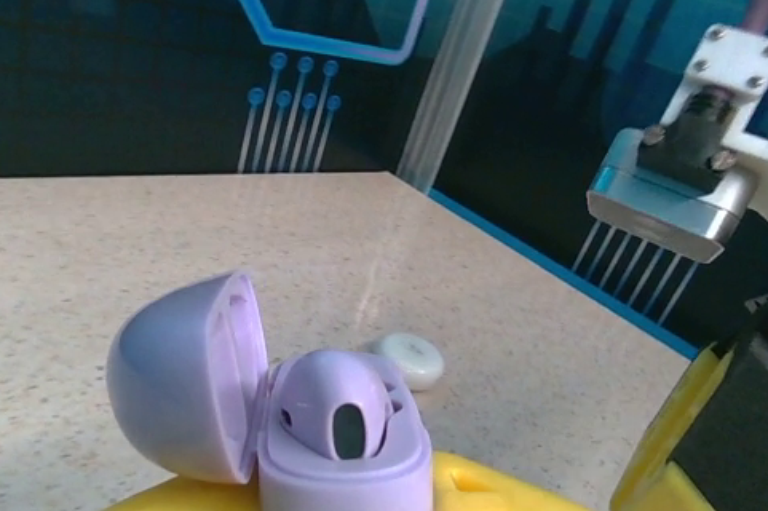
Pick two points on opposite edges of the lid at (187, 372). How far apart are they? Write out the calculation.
Physical span ≈ 2.2 cm
Endpoints: (187, 288), (187, 476)
Apparent span = 476 - 288 = 188 px
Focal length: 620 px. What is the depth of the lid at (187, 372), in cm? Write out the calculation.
Depth = focal length × physical span / apparent span = 620 × 2.2 / 188 = 7.3 cm
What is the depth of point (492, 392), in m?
0.44
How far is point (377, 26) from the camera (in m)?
0.71
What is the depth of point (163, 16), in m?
0.54
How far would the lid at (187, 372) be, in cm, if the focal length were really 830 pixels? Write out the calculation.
Depth = focal length × physical span / apparent span = 830 × 2.2 / 188 = 9.7 cm
